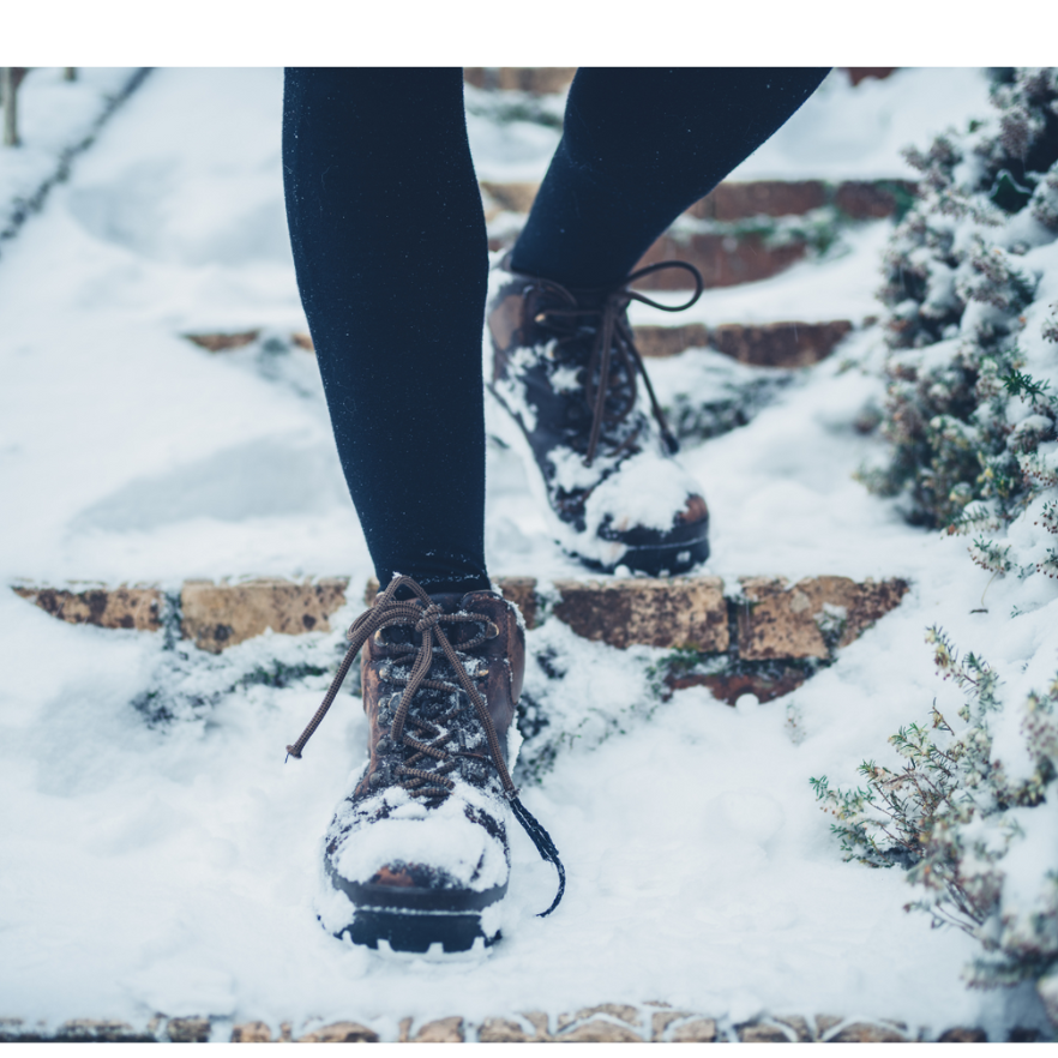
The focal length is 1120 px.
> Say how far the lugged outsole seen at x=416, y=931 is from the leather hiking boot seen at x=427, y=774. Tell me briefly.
Estimated: 9.0 centimetres.
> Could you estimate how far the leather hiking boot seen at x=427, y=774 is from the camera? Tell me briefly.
Around 65.4 centimetres.
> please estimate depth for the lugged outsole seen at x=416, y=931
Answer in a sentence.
The lugged outsole seen at x=416, y=931 sits about 60.2 centimetres away.
